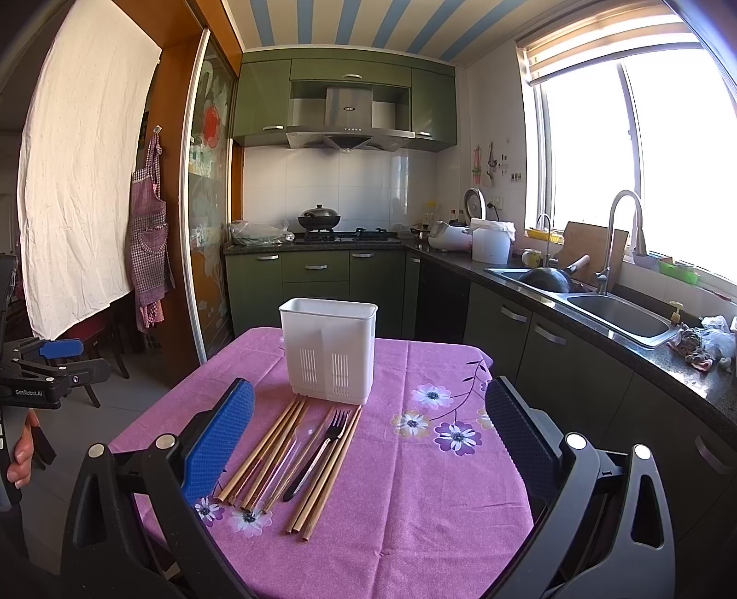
### How far is the point at (508,507) from me, looking through this camera?
A) 0.8 feet
B) 1.6 feet
A

### Depth estimate for the point at (509,145), please.
A) 4.8 feet
B) 2.3 feet
C) 0.5 feet
D) 1.1 feet
A

### Distance of the point at (522,258) from the lens?
A) 4.3 feet
B) 2.7 feet
C) 6.8 feet
A

### What is the depth value of the point at (308,167)?
A) 11.8 feet
B) 7.2 feet
B

### If I'm looking through this camera, how far away is the point at (371,138)?
A) 6.3 feet
B) 11.1 feet
C) 19.6 feet
A

